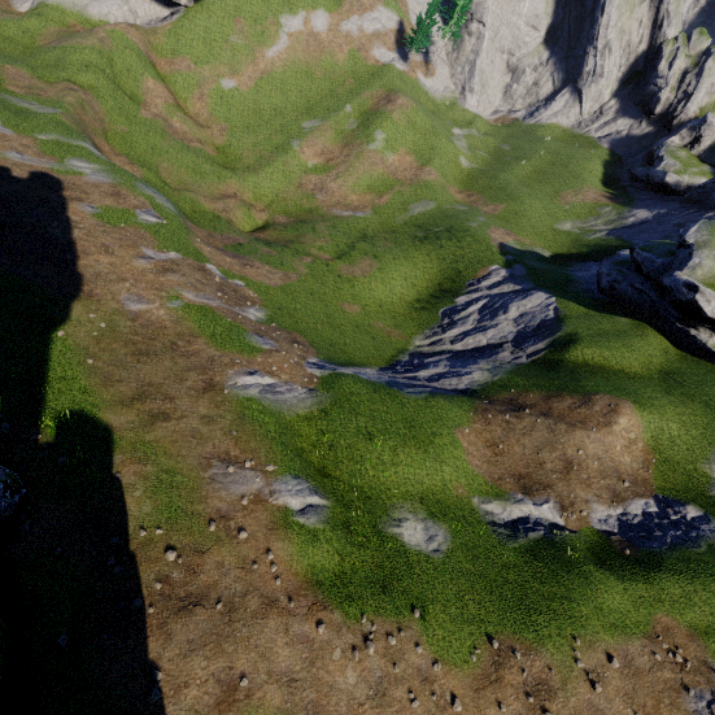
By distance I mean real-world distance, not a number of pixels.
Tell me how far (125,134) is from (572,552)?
49.3m

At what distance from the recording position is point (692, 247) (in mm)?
28557

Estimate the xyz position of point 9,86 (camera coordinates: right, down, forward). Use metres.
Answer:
(-30.17, -23.50, 34.56)

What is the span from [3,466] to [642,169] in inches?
2801

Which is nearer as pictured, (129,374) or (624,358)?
(129,374)

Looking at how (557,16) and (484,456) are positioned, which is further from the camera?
(557,16)

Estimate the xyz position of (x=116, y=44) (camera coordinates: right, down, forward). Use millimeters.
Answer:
(-26413, -34157, 43833)

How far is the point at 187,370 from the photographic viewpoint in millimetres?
19892

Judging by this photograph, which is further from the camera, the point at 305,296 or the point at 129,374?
the point at 305,296

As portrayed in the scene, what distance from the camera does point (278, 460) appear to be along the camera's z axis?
57.8 ft

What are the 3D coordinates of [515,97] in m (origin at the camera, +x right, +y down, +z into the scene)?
(26.61, -43.86, 70.10)

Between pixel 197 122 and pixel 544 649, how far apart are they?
57.6m

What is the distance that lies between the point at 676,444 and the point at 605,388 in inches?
177

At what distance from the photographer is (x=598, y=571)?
17231 mm

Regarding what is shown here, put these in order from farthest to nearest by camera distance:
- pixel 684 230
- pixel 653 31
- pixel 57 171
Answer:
pixel 653 31 → pixel 684 230 → pixel 57 171

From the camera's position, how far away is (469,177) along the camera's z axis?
57847mm

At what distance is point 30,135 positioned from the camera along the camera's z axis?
96.3 ft

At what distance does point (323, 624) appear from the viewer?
13149 mm

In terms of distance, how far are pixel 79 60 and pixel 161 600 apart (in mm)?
51722

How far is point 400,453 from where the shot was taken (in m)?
20.3

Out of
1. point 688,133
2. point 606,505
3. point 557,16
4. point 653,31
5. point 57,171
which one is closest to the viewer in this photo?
point 606,505

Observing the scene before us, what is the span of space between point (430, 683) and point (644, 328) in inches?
1128

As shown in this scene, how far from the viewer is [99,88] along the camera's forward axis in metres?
40.0
